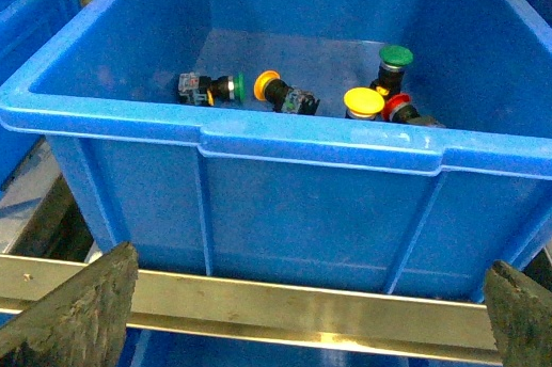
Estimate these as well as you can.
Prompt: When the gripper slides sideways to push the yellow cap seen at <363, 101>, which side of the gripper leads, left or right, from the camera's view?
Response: Right

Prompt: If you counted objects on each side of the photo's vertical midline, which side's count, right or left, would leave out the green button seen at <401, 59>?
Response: Left

